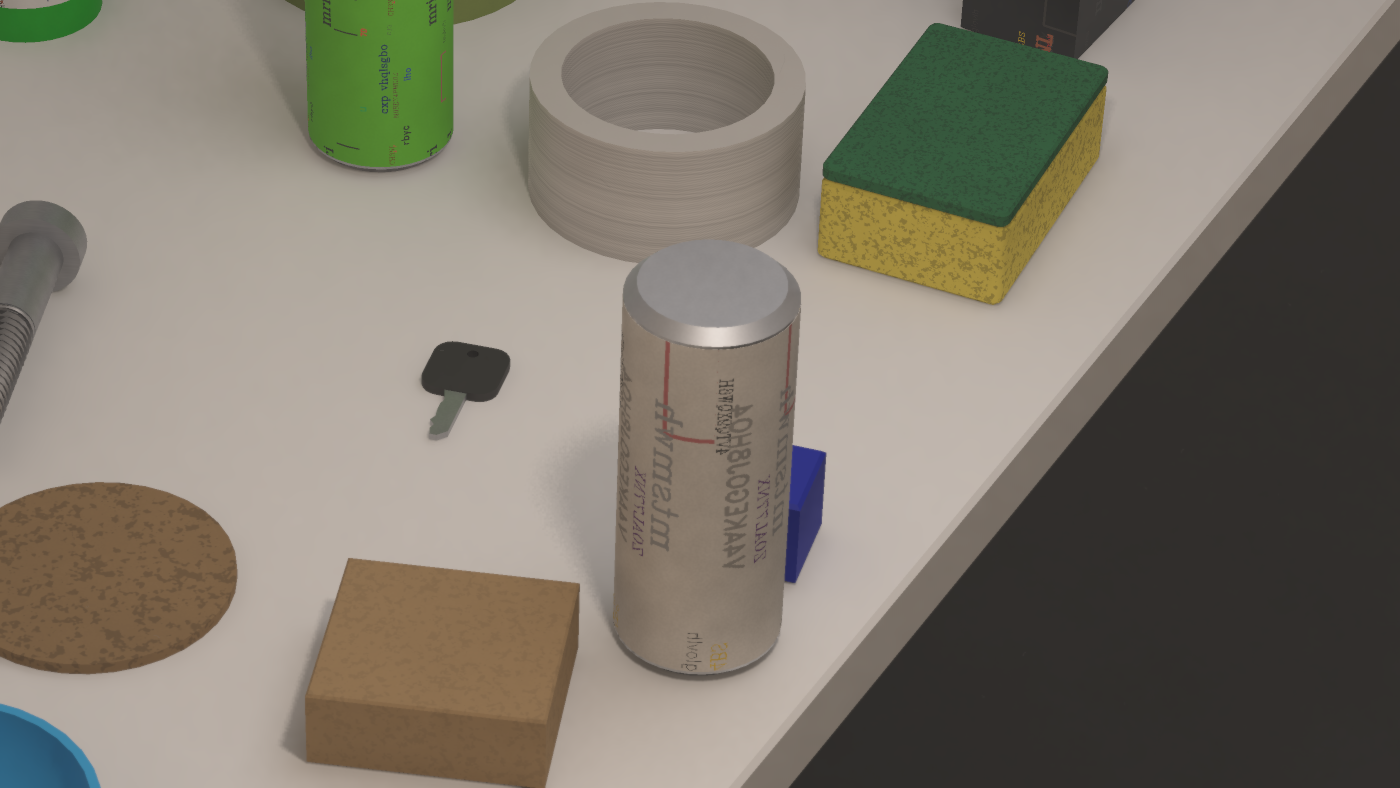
**How far is the spot at (502, 432) from where the picture was taken? Use meters. Answer in a sentence.**
That's 1.40 m.

**How far is the box at (443, 673) from where the picture was taken? Use meters. Answer in a sentence.**
That's 1.26 m.

**How far is the key at (462, 380) from where the picture was taken? Use meters. Answer in a sentence.**
That's 1.42 m.

**How far is the can at (704, 455) from where the picture was taken? Use meters. Answer in a sentence.**
That's 1.25 m.

**How far is the spot at (445, 141) from where the picture was taken? Use meters. Answer in a sentence.**
That's 1.53 m.

**How far is the spot at (230, 615) from where the picture was taken? Use meters. Answer in a sentence.**
That's 1.32 m.

